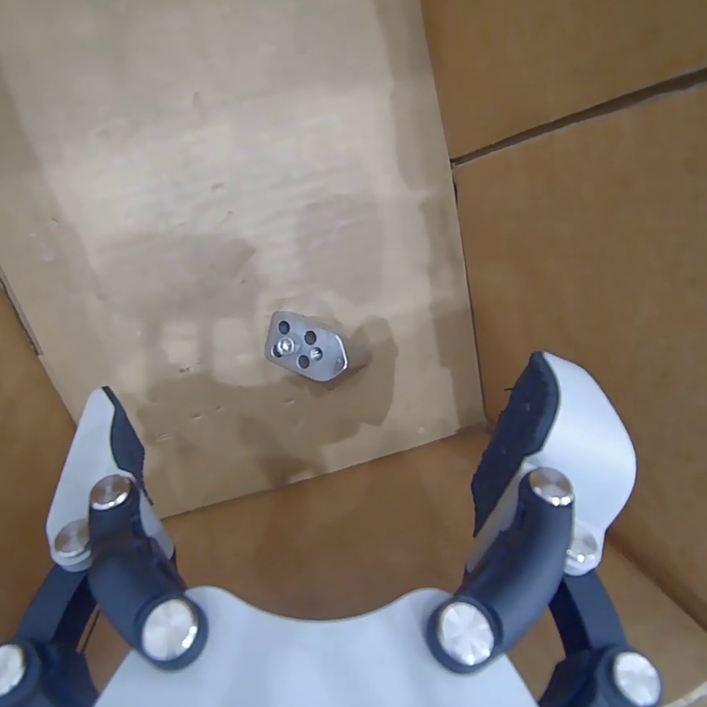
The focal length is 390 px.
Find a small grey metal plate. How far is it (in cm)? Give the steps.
Position in the image: (306, 346)
Edges: (267, 330), (350, 366)
Span in pixels = sqrt((350 - 267)^2 + (366 - 330)^2) = 90 px
Real span ≈ 4.4 cm
Distance = focal length * real span / span in pixels = 390 * 4.4 / 90 = 19.1 cm
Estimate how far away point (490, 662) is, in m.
0.051
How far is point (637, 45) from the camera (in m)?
0.078
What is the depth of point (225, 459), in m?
0.217
